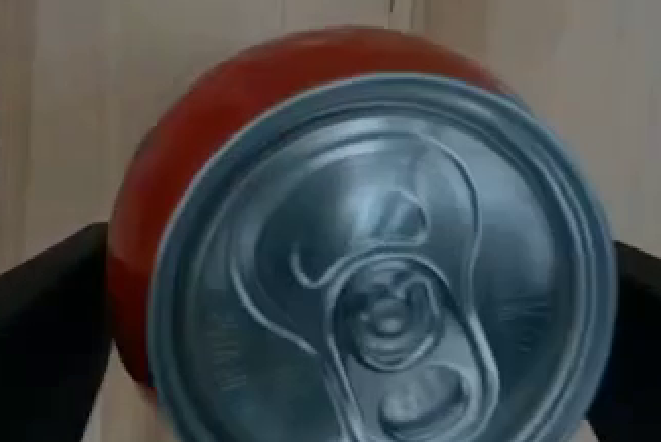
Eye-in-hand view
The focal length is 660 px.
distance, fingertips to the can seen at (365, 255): 1.5in
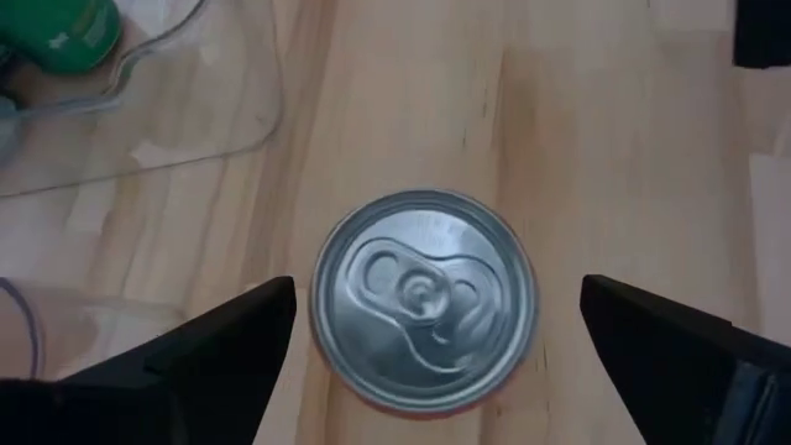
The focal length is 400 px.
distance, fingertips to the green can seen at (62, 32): 10.6in
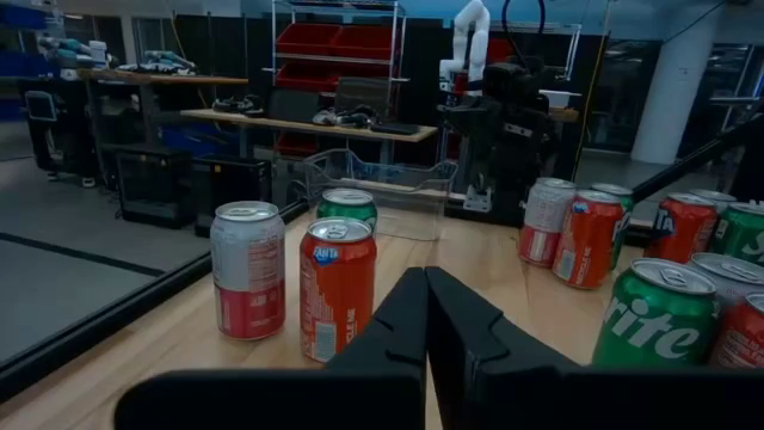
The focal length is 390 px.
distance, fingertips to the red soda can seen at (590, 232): 17.7in
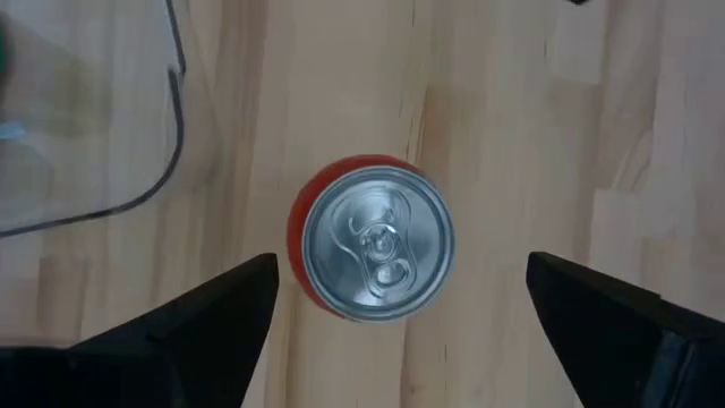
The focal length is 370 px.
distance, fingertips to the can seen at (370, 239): 0.8in
